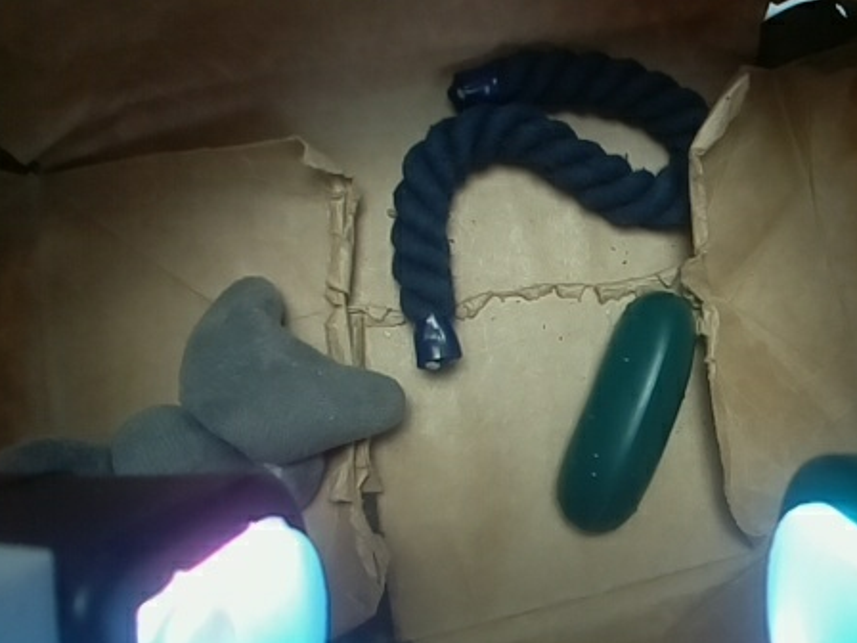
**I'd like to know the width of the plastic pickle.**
1.0 in

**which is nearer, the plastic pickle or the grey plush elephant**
The grey plush elephant

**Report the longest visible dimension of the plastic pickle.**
2.9 in

